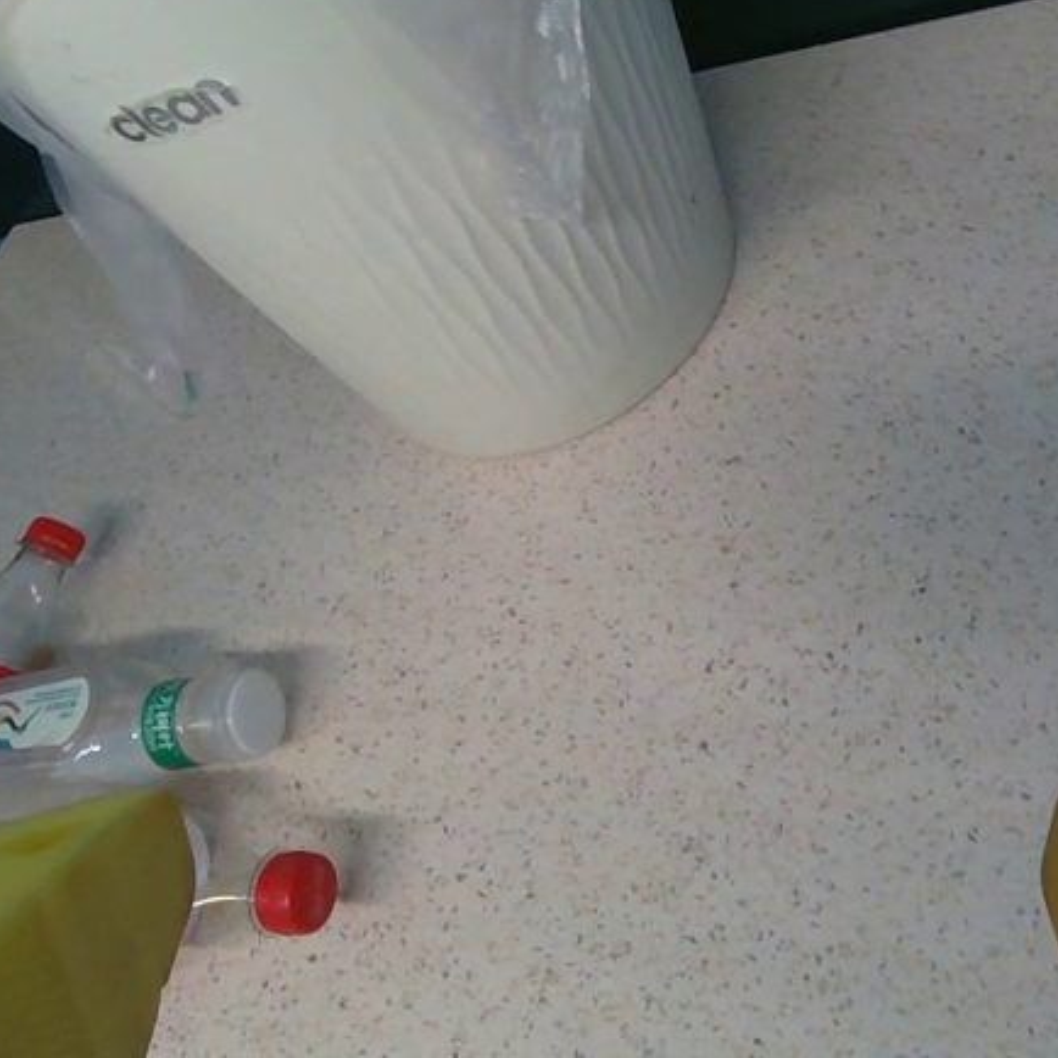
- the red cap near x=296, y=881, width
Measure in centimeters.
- Just about 3.2 cm.
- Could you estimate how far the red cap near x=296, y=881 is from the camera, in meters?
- Depth: 0.356 m.
